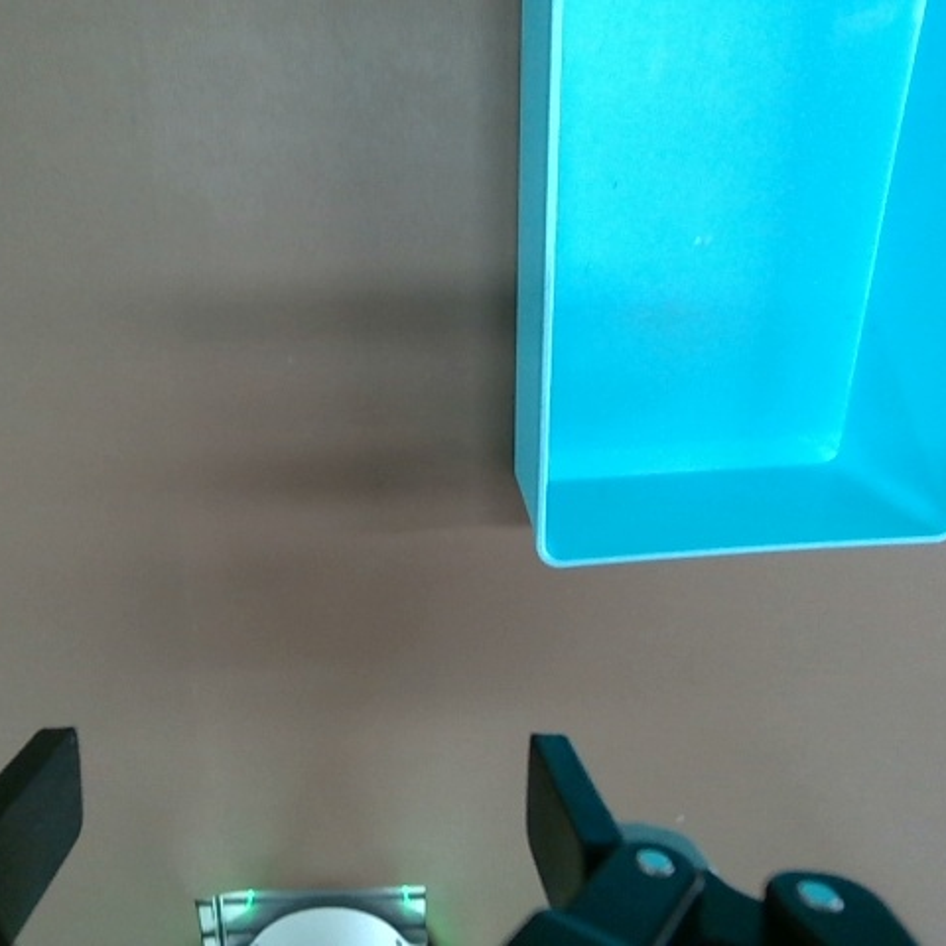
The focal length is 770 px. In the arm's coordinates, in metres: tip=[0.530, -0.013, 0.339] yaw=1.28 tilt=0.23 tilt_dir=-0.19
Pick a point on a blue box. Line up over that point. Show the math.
Blue box: at (753, 176)
Where the gripper would land: (326, 389)
Offset right in the image ≈ 0.254 m
Offset up in the image ≈ 0.126 m
Image right, in the arm's axes = (cos(yaw), sin(yaw)) = (cos(1.28), sin(1.28)) = (0.287, 0.958)
Image up, in the arm's axes = (-sin(yaw), cos(yaw)) = (-0.958, 0.287)
Move = offset right * image right + offset up * image up = 0.254 * (0.287, 0.958) + 0.126 * (-0.958, 0.287) = (-0.048, 0.279) m
New position = tip + move = (0.530, -0.013) + (-0.048, 0.279) = (0.482, 0.266) m
Length of the move = sqrt((-0.048)^2 + 0.279^2) = 0.283 m
Lined up before the move (within 0.02 m)? 0.283 >= 0.02, so no
